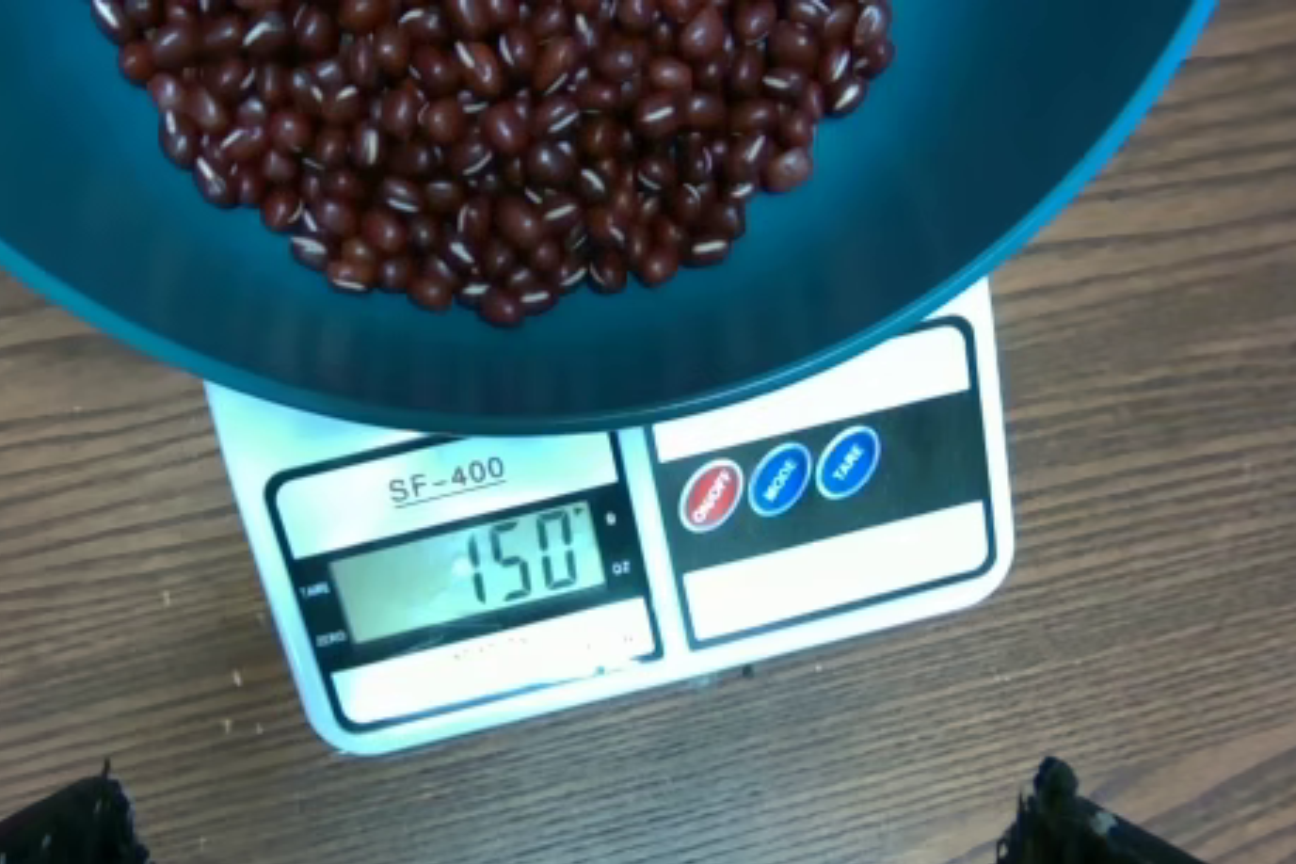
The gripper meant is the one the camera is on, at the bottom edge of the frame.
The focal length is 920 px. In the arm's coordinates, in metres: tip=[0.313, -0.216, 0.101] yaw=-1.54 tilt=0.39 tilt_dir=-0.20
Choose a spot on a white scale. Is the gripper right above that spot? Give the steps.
White scale: pixel (515, 577)
Where the gripper would land: (546, 639)
Error right in the image ≈ -0.007 m
Error up in the image ≈ 0.013 m
Image right, in the arm's axes = (cos(yaw), sin(yaw)) = (cos(-1.54), sin(-1.54)) = (0.031, -1.000)
Image up, in the arm's axes = (-sin(yaw), cos(yaw)) = (1.000, 0.031)
Move = error right * image right + error up * image up = -0.007 * (0.031, -1.000) + 0.013 * (1.000, 0.031) = (0.013, 0.007) m
Target = tip + move = (0.313, -0.216) + (0.013, 0.007) = (0.326, -0.209) m
Length of the move = sqrt(0.013^2 + 0.007^2) = 0.015 m
Lined up (within 0.02 m)? 0.015 < 0.02, so yes
